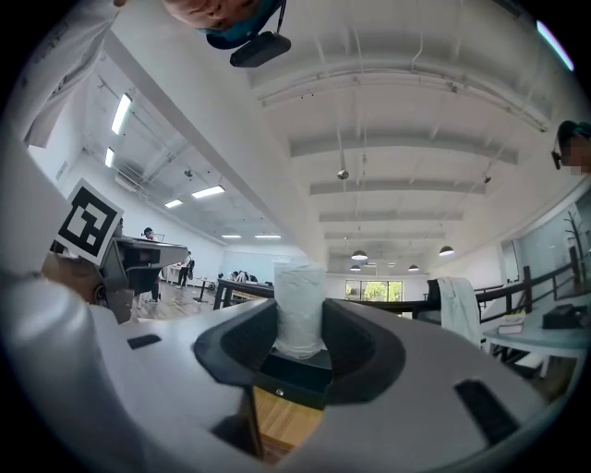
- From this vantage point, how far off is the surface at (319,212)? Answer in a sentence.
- The camera is 4.43 m from the surface at (319,212).
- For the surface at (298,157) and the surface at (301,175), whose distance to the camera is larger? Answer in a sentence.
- It's the surface at (301,175).
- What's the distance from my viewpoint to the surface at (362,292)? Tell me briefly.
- Depth: 4.88 m.
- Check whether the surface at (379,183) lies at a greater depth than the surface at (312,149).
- Yep
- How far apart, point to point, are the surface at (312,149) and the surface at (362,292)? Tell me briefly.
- About 5.11 m.
